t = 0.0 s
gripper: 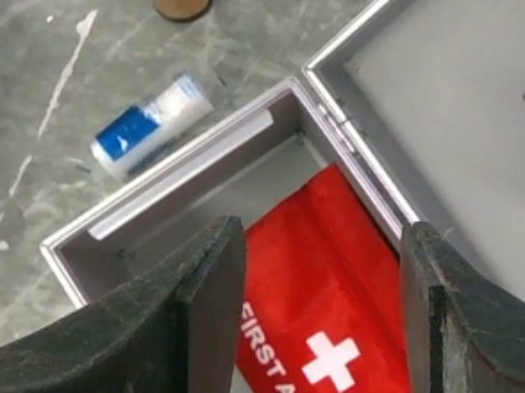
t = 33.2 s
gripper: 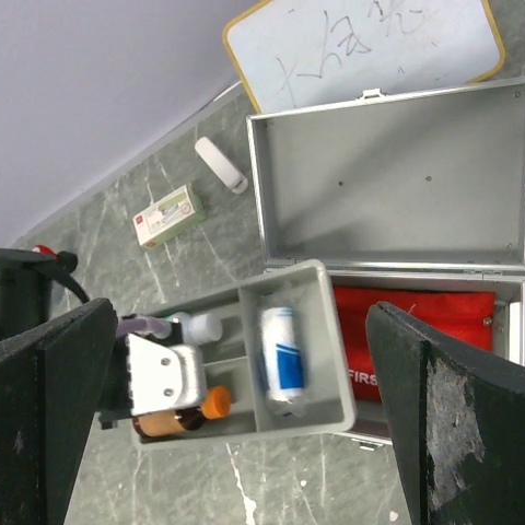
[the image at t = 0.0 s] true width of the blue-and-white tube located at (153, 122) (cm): 3
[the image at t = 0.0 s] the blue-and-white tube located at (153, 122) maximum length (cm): 8
